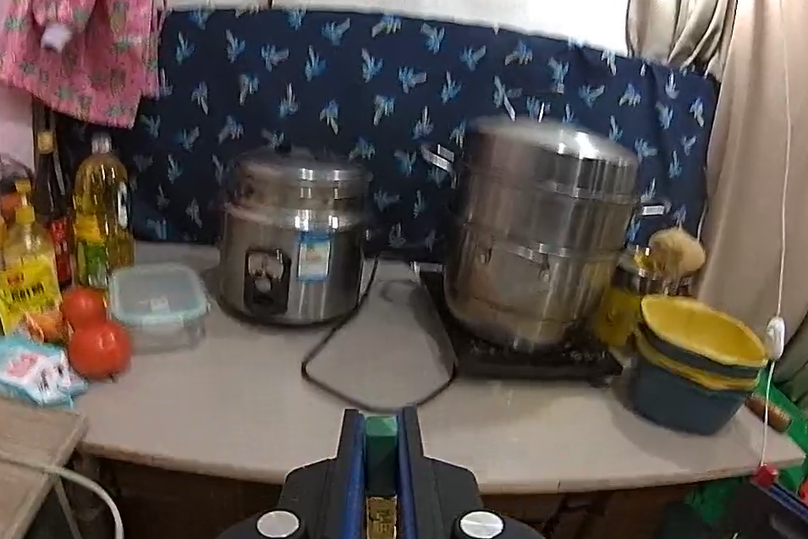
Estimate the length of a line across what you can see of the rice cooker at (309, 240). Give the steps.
Physical span ≈ 22.7 cm
Edges: (221, 231), (364, 246)
Span in the image = √((364 − 221)² + (246 − 231)²) = 144 px
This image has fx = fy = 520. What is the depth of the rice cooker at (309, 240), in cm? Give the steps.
Distance = focal length × physical span / span in the image = 520 × 22.7 / 144 = 82.0 cm
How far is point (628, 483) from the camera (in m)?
0.58
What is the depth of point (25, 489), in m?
0.40
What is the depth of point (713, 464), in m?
0.61
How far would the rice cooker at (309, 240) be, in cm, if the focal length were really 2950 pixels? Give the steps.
Distance = focal length × physical span / span in the image = 2950 × 22.7 / 144 = 465.0 cm
